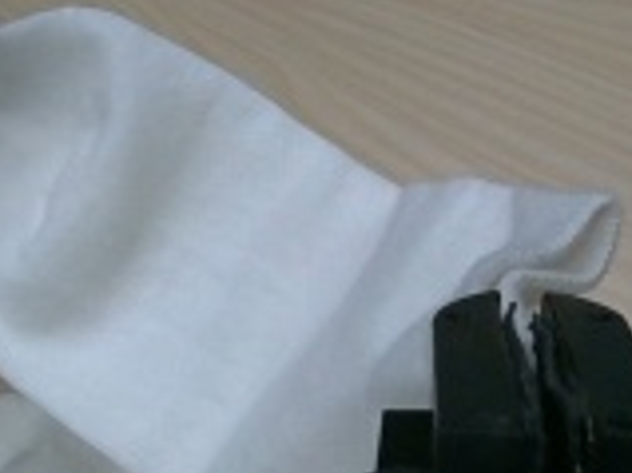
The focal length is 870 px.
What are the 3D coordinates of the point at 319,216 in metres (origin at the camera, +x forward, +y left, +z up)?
(0.187, -0.001, 0.004)

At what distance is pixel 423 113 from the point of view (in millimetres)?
289

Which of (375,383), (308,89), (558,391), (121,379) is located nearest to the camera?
(558,391)

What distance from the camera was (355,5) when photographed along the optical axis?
1.091 feet

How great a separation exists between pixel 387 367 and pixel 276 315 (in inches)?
1.68

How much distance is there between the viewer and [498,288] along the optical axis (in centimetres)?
12.5

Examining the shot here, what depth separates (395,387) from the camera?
0.136 m

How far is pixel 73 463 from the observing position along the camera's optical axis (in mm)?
224

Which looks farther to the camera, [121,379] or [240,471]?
[121,379]

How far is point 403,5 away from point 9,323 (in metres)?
0.197

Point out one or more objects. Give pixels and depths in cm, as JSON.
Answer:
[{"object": "lifted sock", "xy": [160, 292], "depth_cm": 19.0}]

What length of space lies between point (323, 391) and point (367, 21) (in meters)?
0.199

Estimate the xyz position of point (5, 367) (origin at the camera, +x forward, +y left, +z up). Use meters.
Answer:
(0.187, 0.063, -0.028)

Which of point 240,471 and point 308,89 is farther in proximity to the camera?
point 308,89

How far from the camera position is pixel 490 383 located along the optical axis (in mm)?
84

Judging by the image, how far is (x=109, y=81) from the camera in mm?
194

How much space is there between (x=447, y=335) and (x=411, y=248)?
0.223ft

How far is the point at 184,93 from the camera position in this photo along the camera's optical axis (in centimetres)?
19.7
